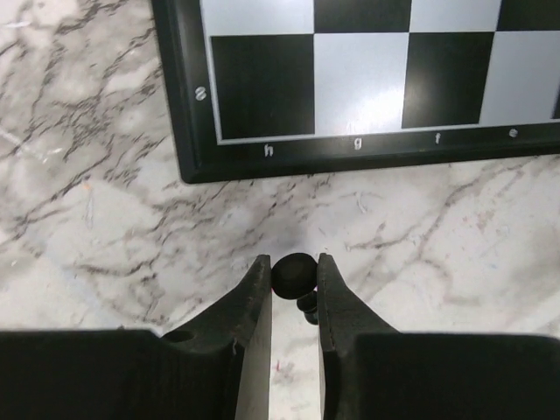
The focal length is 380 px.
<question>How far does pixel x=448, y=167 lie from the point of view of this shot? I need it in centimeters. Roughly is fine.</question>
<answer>16</answer>
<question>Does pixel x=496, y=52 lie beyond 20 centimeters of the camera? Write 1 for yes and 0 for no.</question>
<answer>0</answer>
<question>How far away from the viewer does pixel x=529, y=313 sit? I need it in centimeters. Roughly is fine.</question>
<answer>21</answer>
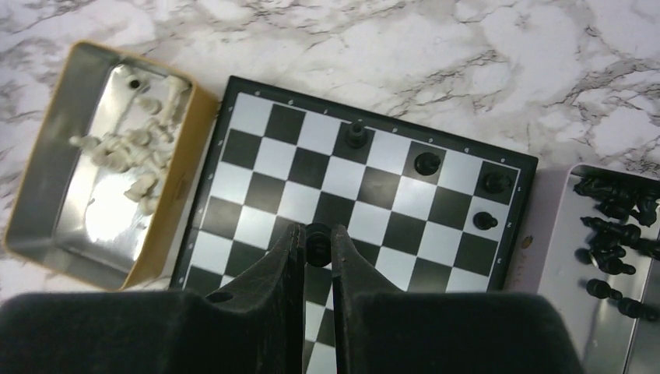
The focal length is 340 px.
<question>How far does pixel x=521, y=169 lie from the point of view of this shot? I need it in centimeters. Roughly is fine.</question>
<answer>29</answer>
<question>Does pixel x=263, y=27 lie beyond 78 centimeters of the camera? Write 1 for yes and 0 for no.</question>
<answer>0</answer>
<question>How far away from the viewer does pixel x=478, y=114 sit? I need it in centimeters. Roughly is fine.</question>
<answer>31</answer>
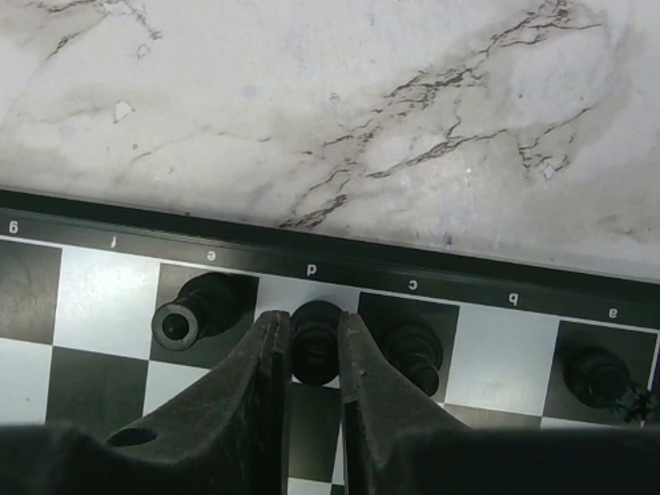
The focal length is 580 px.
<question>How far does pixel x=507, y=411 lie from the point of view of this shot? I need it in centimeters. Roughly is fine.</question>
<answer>18</answer>
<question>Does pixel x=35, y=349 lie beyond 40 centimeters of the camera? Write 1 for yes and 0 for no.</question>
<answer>0</answer>
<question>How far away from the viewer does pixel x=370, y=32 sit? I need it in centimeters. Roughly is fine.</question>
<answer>19</answer>
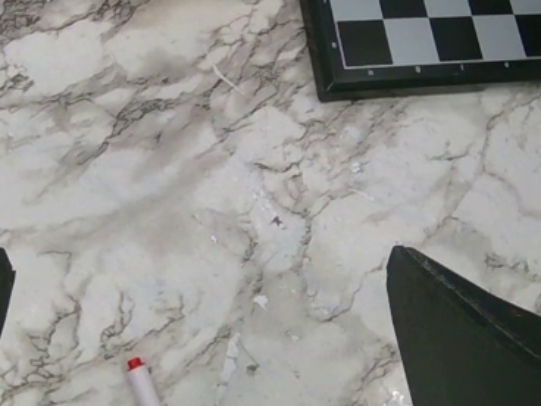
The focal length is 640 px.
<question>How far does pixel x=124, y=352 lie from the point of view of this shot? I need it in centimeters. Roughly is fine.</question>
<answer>34</answer>
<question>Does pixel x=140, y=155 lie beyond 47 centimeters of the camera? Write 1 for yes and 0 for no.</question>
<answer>0</answer>
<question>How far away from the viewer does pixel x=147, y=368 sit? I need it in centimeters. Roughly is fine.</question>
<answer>34</answer>
